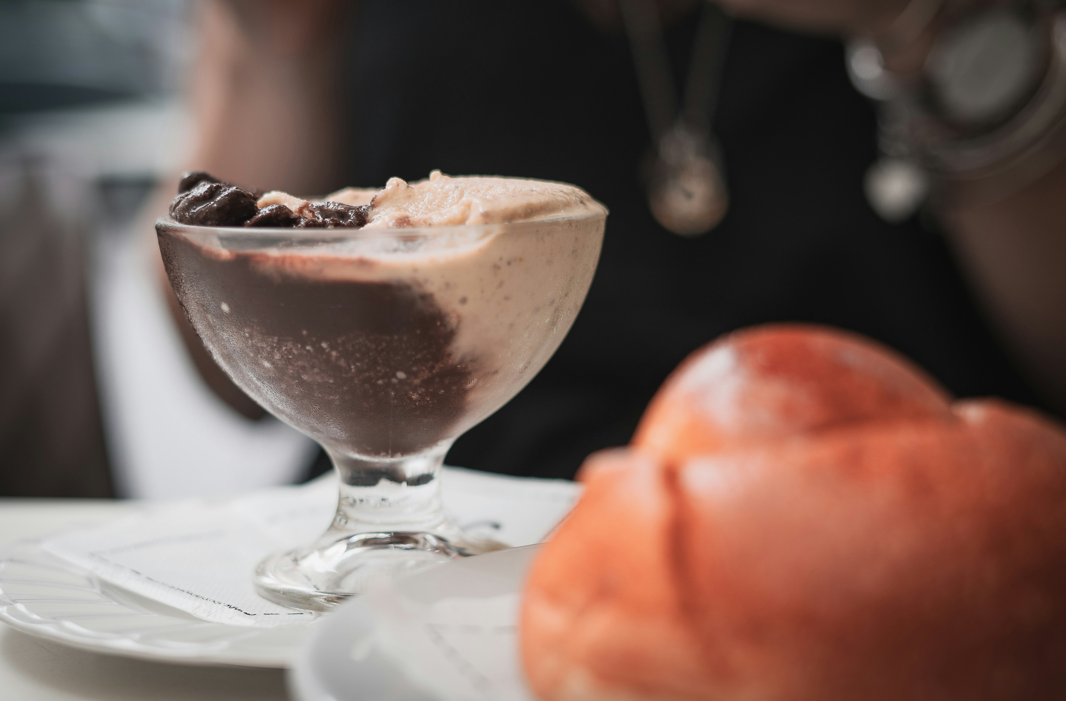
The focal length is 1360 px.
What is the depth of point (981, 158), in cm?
46.3
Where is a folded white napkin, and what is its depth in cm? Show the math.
Location: (272, 523)
Edge pixels: (46, 549), (579, 493)
Size in pixels = sqrt((579 - 46)^2 + (549 - 493)^2) = 536 px
Actual size ≈ 12.1 cm
Depth = focal length * actual size / size in pixels = 1360 * 12.1 / 536 = 30.7 cm
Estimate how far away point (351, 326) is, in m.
0.246
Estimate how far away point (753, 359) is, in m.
0.188
